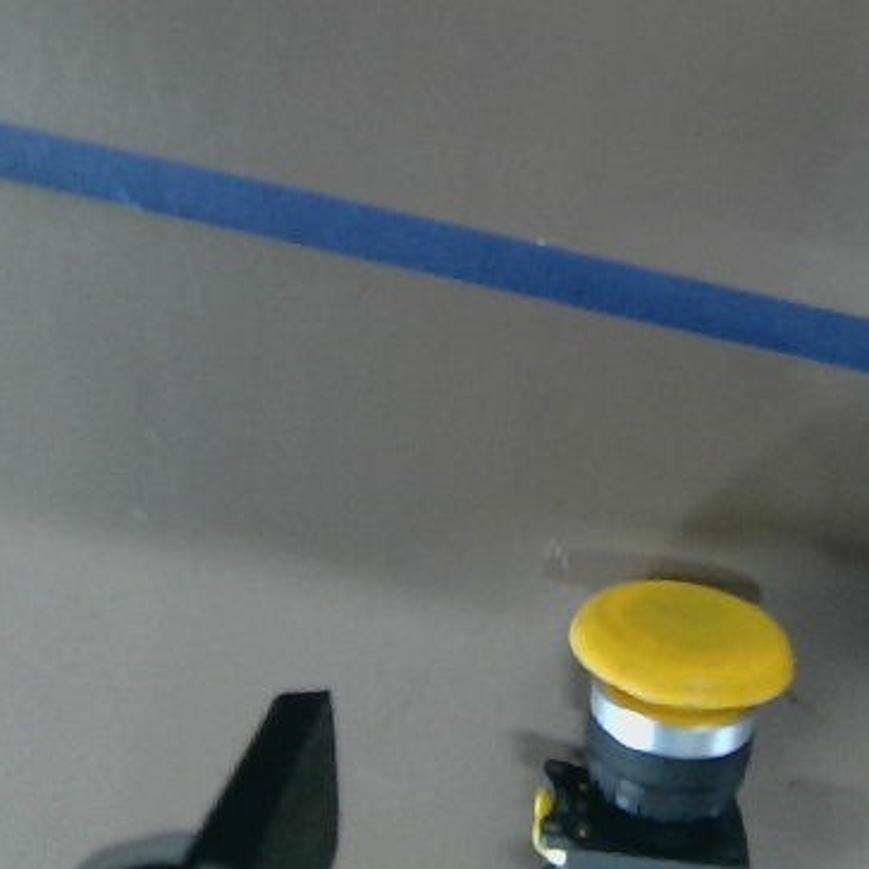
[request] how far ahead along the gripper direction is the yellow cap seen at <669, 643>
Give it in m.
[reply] 0.022 meters
